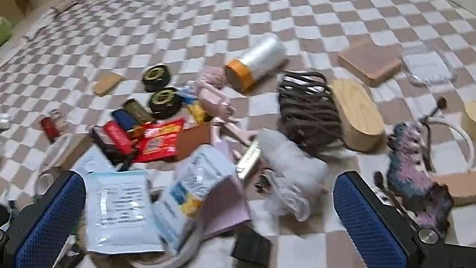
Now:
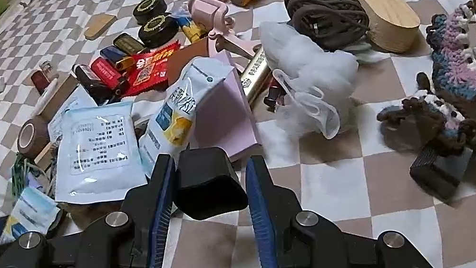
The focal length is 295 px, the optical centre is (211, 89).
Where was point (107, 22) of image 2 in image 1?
[115, 81]
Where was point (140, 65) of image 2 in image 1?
[148, 134]
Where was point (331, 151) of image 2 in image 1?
[302, 227]
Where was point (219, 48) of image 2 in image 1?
[220, 135]
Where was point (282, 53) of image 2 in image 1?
[272, 155]
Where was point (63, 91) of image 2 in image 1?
[79, 148]
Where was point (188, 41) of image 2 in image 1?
[193, 120]
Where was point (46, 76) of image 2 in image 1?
[56, 125]
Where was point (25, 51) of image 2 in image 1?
[31, 92]
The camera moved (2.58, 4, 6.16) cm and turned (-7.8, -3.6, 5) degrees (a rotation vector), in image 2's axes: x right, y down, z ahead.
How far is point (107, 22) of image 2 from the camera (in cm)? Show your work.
Match in image 1: (115, 81)
Lens distortion: too large to triangulate
Depth ≈ 44.9 cm
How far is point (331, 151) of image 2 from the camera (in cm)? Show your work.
Match in image 1: (302, 227)
Lens distortion: too large to triangulate
Depth ≈ 16.7 cm
